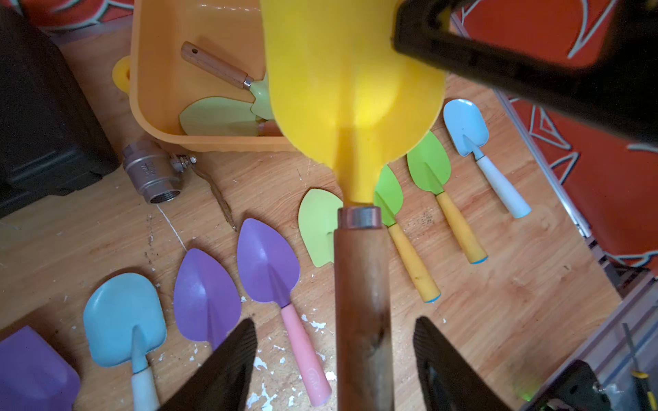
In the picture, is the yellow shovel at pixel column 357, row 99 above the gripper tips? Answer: Yes.
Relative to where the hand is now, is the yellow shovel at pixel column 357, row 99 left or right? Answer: Hmm, right.
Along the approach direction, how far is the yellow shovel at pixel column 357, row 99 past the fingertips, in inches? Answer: About 2.1 inches, forward only.
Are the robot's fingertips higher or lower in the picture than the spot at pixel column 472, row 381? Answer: In the picture, the robot's fingertips appear higher than the spot at pixel column 472, row 381.
